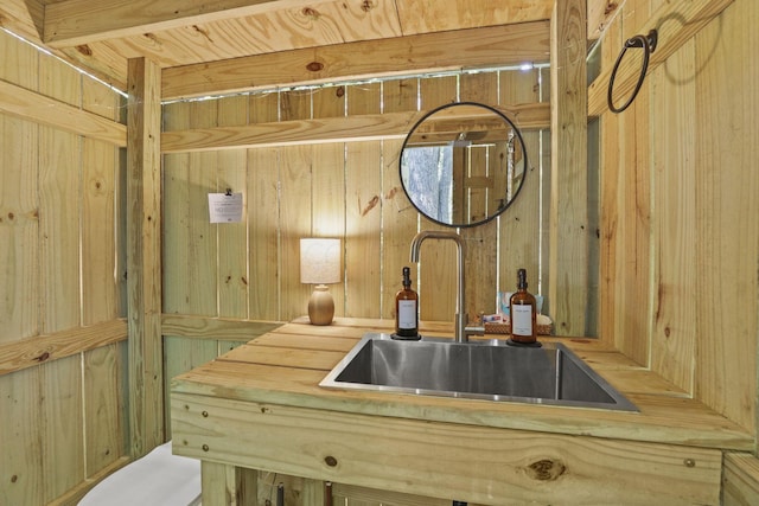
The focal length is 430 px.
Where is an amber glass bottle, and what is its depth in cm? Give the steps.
Pixel: (523, 312)
Opposite edges: (521, 269), (524, 343)
Span in the image = sqrt((524 - 521)^2 + (343 - 269)^2) = 74 px
Real span ≈ 19.3 cm
Distance = focal length * real span / span in the image = 430 * 19.3 / 74 = 112.1 cm
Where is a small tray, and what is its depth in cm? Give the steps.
Pixel: (505, 328)
Opposite edges: (485, 327), (550, 330)
Span in the image = sqrt((550 - 485)^2 + (330 - 327)^2) = 65 px
Real span ≈ 19.1 cm
Distance = focal length * real span / span in the image = 430 * 19.1 / 65 = 126.4 cm
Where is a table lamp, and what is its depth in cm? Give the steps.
Pixel: (320, 276)
Opposite edges: (319, 239), (321, 324)
Span in the image = sqrt((321 - 319)^2 + (324 - 239)^2) = 85 px
Real span ≈ 28.5 cm
Distance = focal length * real span / span in the image = 430 * 28.5 / 85 = 144.2 cm
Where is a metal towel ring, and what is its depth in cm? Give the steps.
Pixel: (646, 55)
Opposite edges: (612, 111), (651, 30)
Span in the image = sqrt((651 - 612)^2 + (111 - 30)^2) = 90 px
Real span ≈ 19.5 cm
Distance = focal length * real span / span in the image = 430 * 19.5 / 90 = 93.2 cm
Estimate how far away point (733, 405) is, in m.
0.74
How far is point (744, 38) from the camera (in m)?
0.72
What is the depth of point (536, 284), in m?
1.43
